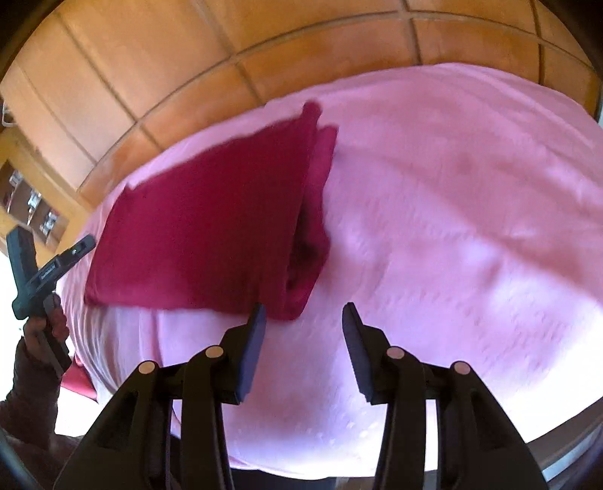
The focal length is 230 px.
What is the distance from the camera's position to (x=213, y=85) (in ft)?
1.469

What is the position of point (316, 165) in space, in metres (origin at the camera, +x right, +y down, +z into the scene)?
(0.015, -0.087, 0.226)

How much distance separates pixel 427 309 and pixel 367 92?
1.150 feet

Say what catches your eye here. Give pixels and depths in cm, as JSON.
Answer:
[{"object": "pink sheet", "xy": [452, 226], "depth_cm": 15.8}]

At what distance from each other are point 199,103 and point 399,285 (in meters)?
0.643

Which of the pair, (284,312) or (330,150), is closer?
(284,312)

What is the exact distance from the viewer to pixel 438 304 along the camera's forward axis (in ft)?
0.453

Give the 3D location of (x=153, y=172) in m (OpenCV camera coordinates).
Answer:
(-0.397, -0.212, 0.508)

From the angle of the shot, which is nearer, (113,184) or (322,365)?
(322,365)

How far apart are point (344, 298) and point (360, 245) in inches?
1.77

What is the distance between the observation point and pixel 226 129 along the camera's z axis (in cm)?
43.1

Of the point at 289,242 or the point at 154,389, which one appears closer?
the point at 154,389

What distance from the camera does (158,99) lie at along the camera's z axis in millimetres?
458

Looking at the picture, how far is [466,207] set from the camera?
161mm

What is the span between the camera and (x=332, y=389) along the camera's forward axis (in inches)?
5.57

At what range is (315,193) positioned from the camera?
8.44 inches

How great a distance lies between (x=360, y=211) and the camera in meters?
0.198

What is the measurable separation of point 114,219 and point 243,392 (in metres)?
0.447
